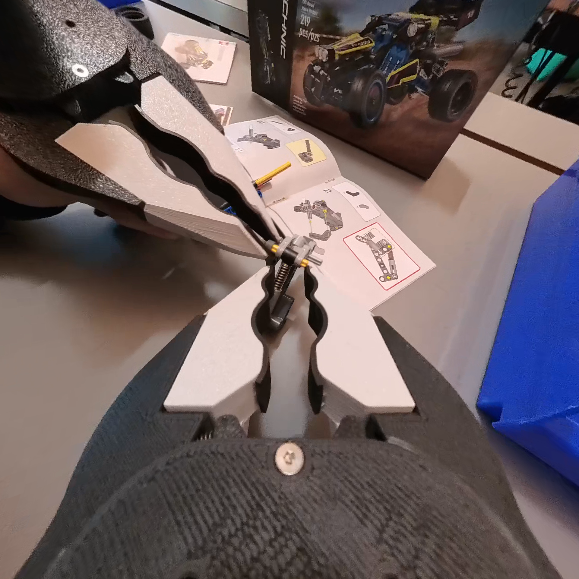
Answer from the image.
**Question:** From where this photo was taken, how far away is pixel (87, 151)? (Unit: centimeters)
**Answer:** The z-distance from the camera to pixel (87, 151) is 10.5 centimeters.

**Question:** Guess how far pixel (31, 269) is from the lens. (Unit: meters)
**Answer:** From where the picture was taken, pixel (31, 269) is about 0.175 meters away.

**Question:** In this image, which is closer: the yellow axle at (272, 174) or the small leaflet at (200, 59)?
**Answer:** The nearer to the camera, of the yellow axle at (272, 174) and the small leaflet at (200, 59), is the yellow axle.

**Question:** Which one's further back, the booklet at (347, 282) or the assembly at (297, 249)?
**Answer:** Comparing how far the booklet at (347, 282) and the assembly at (297, 249) are from the camera, the farther is the booklet.

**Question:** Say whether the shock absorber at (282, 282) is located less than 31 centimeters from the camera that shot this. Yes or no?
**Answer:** Yes.

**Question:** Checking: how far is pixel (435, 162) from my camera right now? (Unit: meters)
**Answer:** Pixel (435, 162) is at a depth of 0.255 meters.

